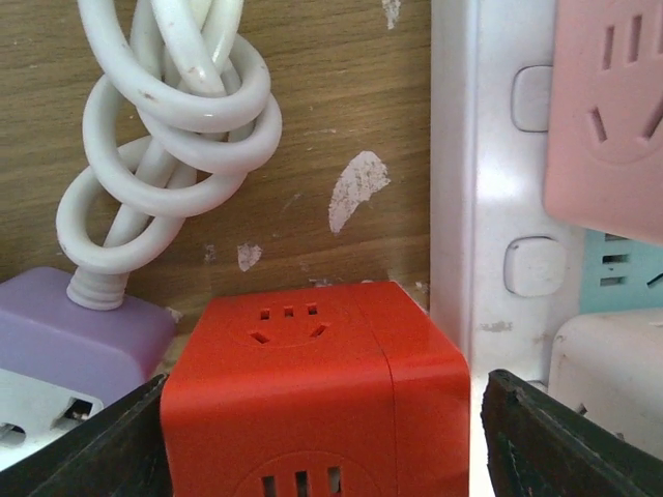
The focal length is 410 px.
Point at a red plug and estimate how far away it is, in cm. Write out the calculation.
Position in the image: (329, 390)
Edges: (164, 389), (468, 389)
Span in the image = 468 - 164 = 304 px
Real span: about 5.6 cm
Distance = focal length * real span / span in the image = 410 * 5.6 / 304 = 7.6 cm
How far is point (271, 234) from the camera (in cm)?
12.6
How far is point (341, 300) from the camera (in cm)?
11.3
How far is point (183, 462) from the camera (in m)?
0.07
